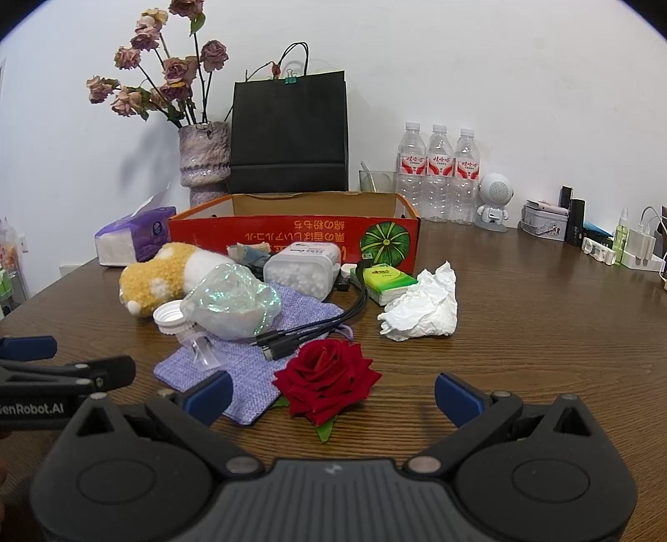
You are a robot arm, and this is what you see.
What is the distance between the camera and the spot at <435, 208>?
Estimated at 68.5cm.
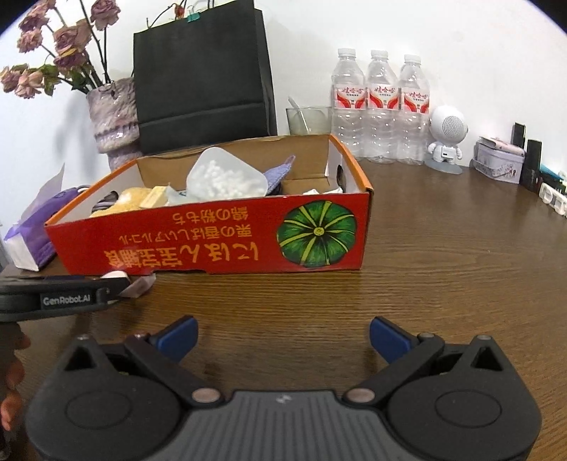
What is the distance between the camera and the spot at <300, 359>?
Estimated at 15.5cm.
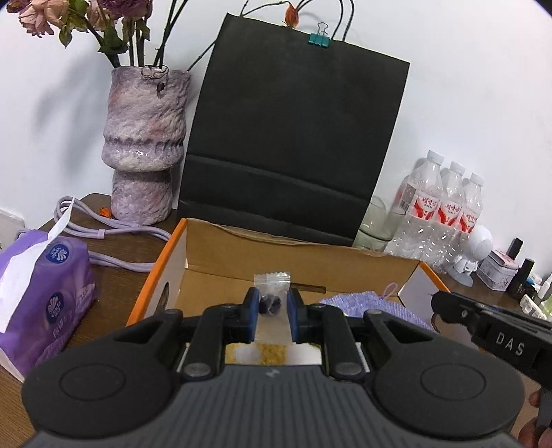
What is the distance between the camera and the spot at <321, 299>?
Estimated at 30.4cm.
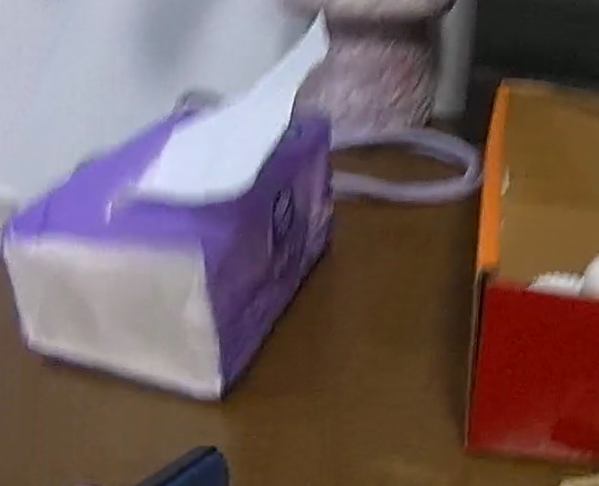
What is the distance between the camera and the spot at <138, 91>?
Estimated at 70.6cm.
